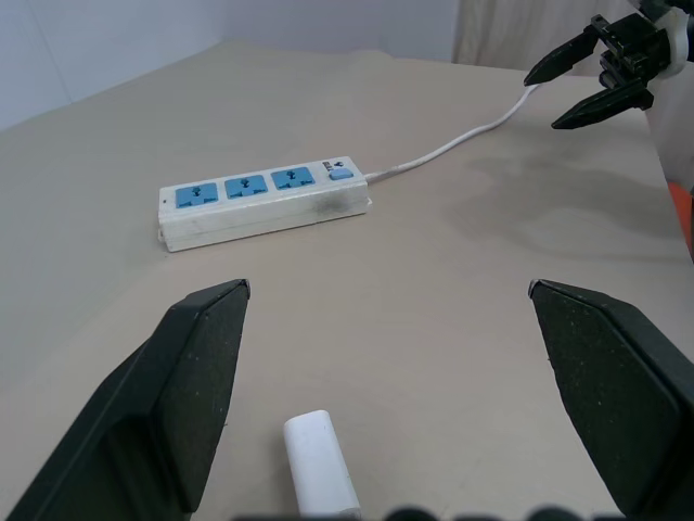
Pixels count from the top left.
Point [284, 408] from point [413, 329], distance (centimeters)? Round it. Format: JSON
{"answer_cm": 9}
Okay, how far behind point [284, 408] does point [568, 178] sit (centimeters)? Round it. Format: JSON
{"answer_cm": 18}
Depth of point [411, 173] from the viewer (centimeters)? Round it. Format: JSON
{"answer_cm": 41}
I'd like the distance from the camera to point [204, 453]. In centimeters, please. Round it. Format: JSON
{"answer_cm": 7}
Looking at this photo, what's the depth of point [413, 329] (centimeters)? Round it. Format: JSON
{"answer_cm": 26}
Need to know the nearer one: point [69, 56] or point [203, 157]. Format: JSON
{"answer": "point [203, 157]"}
